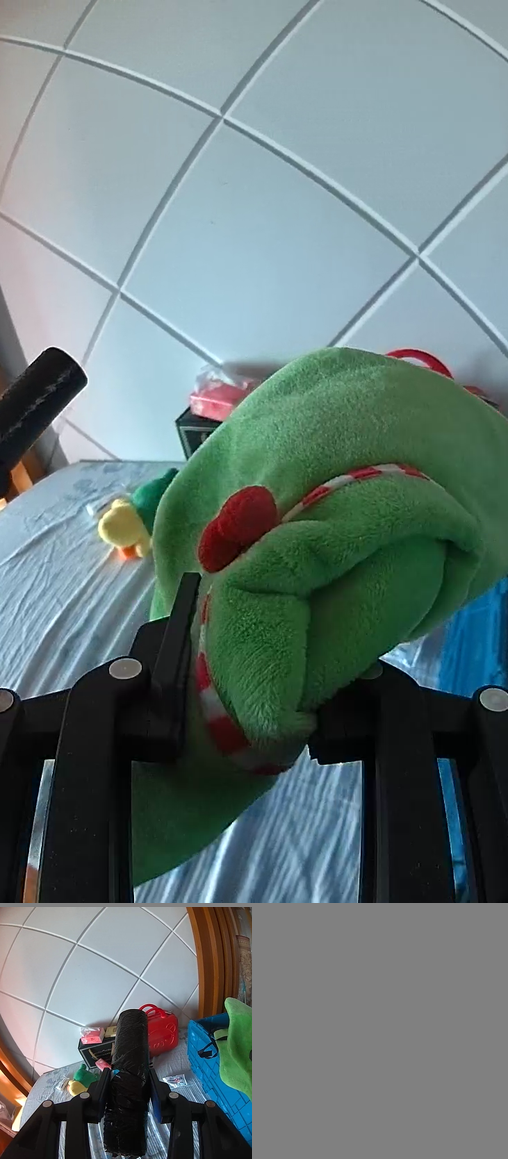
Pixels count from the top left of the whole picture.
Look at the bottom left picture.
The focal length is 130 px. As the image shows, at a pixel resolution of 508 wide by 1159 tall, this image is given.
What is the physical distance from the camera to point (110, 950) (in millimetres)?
596

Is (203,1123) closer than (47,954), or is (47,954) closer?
(203,1123)

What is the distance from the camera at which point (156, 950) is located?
647 millimetres

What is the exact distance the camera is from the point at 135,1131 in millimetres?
70

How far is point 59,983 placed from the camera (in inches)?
23.84

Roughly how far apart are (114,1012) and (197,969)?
2.320ft

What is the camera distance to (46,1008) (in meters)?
0.643

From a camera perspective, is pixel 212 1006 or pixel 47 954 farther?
pixel 212 1006

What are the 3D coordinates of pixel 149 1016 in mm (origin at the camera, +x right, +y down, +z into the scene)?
(133, -92, 690)

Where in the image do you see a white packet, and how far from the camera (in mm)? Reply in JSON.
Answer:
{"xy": [174, 1079], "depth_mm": 565}

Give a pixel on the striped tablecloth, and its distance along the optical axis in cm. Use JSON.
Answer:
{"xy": [193, 1093], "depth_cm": 49.0}

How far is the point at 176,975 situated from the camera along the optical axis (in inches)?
29.78

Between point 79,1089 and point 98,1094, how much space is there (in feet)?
1.920

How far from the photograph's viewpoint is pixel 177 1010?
2.928ft

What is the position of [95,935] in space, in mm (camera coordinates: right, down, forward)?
(-168, -536, 529)

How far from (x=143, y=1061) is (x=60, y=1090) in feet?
2.522

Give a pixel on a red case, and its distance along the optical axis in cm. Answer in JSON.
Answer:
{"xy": [163, 1033], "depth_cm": 67.4}

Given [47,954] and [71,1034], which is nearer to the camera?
[47,954]

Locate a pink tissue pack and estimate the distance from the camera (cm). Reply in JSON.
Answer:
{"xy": [91, 1035], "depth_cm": 66.6}

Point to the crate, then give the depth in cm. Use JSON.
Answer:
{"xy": [210, 1064], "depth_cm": 35.0}

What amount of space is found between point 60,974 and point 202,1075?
2.775ft

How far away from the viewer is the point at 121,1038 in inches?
5.11

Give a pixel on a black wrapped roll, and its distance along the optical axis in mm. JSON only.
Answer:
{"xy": [129, 1071], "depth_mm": 101}
